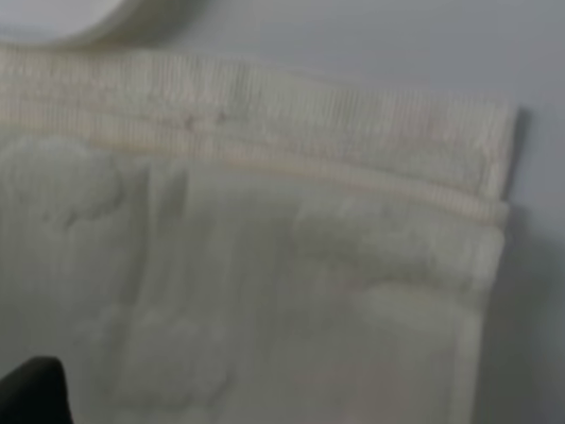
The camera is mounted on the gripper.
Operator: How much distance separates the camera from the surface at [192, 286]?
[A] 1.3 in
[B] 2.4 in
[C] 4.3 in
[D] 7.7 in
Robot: [D]
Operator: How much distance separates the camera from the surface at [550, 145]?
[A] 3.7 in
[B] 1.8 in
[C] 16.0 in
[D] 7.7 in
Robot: [D]
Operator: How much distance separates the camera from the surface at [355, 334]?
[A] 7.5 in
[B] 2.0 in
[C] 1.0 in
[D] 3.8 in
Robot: [A]
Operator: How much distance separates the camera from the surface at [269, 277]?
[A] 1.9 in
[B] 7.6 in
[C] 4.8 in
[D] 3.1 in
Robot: [B]
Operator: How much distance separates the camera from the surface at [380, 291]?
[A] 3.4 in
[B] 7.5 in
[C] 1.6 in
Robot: [B]
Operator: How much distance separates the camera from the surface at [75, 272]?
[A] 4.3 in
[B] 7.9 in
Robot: [B]
